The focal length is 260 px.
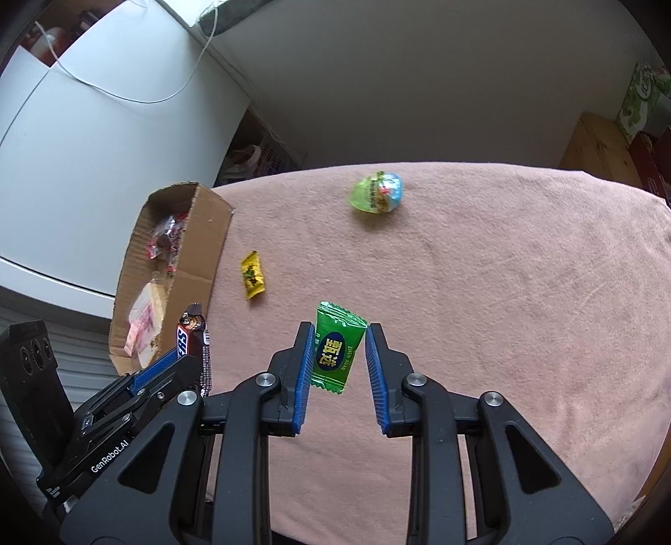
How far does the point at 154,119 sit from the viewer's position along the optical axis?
369mm

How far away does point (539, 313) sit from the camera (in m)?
0.15

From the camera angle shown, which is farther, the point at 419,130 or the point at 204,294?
the point at 419,130

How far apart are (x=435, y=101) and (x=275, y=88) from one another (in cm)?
43.3

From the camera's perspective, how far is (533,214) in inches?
6.76

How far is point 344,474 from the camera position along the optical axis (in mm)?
169

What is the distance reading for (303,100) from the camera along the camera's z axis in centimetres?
61.9

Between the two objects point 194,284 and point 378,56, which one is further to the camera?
point 378,56

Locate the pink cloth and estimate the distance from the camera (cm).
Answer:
(503,315), 16.5 cm

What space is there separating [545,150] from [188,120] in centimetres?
101.2

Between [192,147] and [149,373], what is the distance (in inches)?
20.55

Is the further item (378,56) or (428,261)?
(378,56)

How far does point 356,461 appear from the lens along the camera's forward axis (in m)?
0.17

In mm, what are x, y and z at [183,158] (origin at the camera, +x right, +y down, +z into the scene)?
(-340, -236, 464)

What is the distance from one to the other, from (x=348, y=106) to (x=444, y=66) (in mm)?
293

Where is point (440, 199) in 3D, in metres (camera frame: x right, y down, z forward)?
(0.090, -0.057, 0.208)

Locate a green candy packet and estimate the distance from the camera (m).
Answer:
(337, 348), 0.122 m

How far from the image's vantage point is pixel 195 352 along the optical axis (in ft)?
0.51

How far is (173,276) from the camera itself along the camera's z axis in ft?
0.73

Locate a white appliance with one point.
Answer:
(105, 146)
